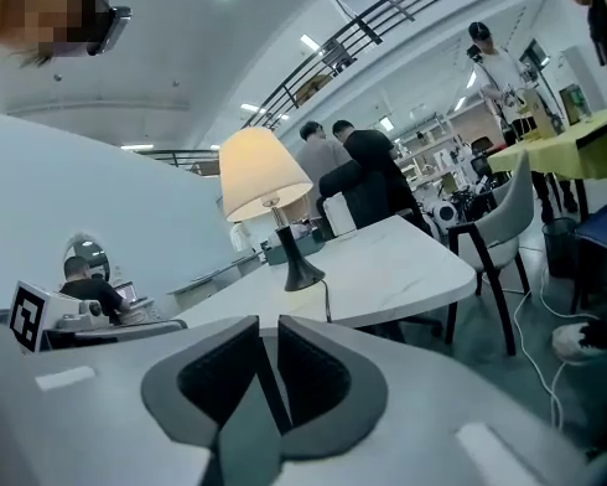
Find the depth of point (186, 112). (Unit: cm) 401.9 centimeters
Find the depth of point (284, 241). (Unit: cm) 41.1 centimeters
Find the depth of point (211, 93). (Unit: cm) 368.9 centimeters
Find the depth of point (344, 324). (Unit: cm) 21.6 centimeters
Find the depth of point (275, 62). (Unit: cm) 328.9 centimeters
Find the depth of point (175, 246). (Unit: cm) 183.4 centimeters
